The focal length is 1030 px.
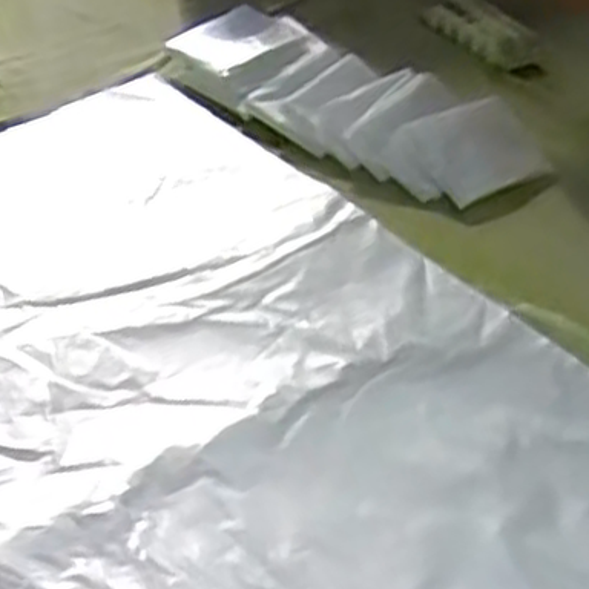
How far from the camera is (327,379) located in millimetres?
512

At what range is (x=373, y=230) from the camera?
23.39 inches

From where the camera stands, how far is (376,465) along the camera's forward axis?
0.477m

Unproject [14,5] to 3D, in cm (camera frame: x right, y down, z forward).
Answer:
(-23.2, -24.0, 82.7)

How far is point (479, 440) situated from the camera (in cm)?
49.3

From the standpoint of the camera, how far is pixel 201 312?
21.10 inches

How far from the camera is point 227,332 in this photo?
52.6cm

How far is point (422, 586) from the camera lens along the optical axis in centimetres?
43.4

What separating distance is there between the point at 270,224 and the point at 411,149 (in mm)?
118

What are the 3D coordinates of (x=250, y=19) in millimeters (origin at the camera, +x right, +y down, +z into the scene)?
(-31, -201, 743)

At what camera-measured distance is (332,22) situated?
2.753ft

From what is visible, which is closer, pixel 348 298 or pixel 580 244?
pixel 348 298

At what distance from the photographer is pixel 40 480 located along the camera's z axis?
0.444 metres

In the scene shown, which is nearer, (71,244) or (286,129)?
(71,244)

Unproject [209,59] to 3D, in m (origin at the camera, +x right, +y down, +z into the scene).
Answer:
(-0.060, -0.166, 0.718)

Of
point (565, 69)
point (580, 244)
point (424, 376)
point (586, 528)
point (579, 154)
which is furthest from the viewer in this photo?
point (565, 69)

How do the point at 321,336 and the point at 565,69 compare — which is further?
the point at 565,69

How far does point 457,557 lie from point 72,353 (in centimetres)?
20.0

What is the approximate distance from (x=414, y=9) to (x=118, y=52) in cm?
27.1

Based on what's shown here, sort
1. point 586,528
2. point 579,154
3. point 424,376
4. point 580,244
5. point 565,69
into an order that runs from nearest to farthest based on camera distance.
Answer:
point 586,528, point 424,376, point 580,244, point 579,154, point 565,69

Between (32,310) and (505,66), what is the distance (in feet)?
1.437

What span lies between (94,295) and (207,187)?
0.114 m

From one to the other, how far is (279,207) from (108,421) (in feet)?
0.601
